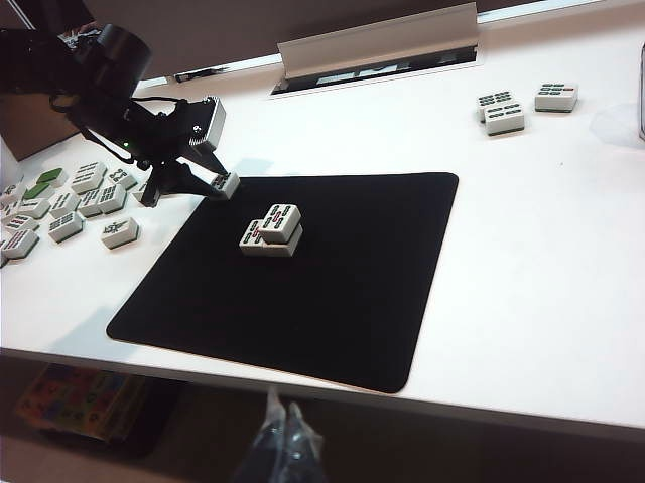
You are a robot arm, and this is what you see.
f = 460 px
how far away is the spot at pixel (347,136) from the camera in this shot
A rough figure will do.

In this image, the depth of the spot at pixel (347,136) is roughly 0.69 m.

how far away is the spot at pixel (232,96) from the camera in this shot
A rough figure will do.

In this image, the depth of the spot at pixel (232,96) is roughly 0.93 m.

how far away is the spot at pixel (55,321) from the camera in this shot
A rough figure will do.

In this image, the depth of the spot at pixel (55,321) is roughly 0.59 m.

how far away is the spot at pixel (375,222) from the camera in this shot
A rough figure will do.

In this image, the depth of the spot at pixel (375,222) is roughly 0.53 m.

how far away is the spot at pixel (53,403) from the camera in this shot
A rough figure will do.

In this image, the depth of the spot at pixel (53,403) is roughly 1.31 m.

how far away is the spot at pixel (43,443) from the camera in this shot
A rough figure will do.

In this image, the depth of the spot at pixel (43,443) is roughly 1.48 m.

